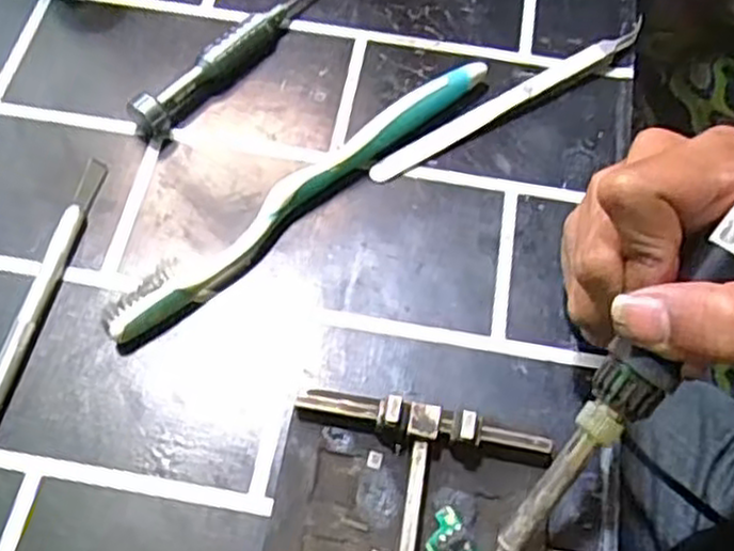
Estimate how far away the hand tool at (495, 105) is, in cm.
35.0
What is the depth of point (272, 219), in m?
0.31
